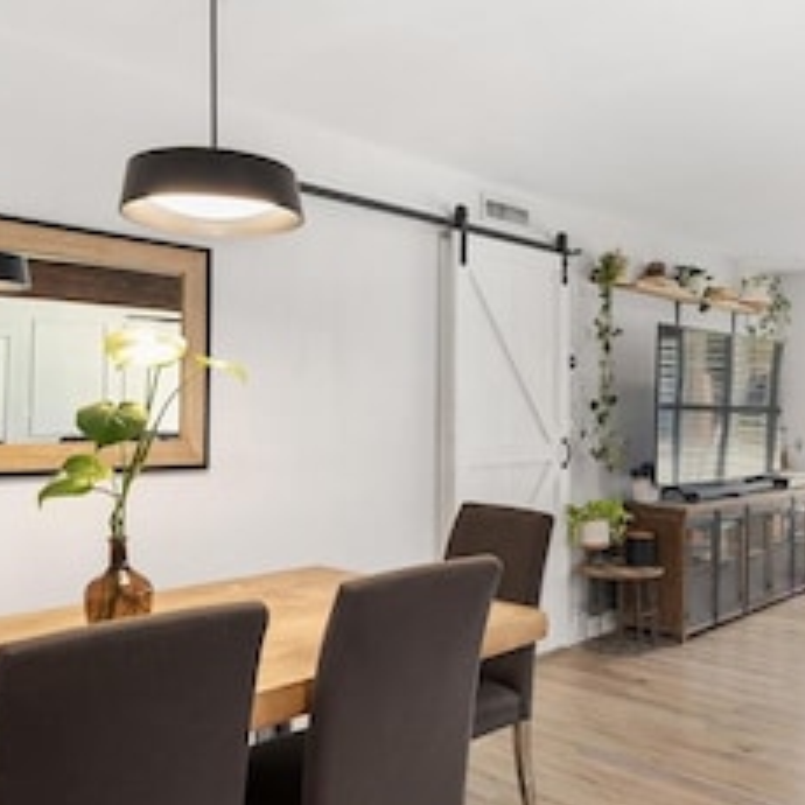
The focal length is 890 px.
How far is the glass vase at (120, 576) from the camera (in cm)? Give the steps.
Opposite edges: (118, 535), (118, 619)
Physical size ≈ 20.5 cm
Apparent size = 619 − 535 = 84 px
Distance = focal length × physical size ÷ apparent size = 890 × 20.5 ÷ 84 = 217.2 cm
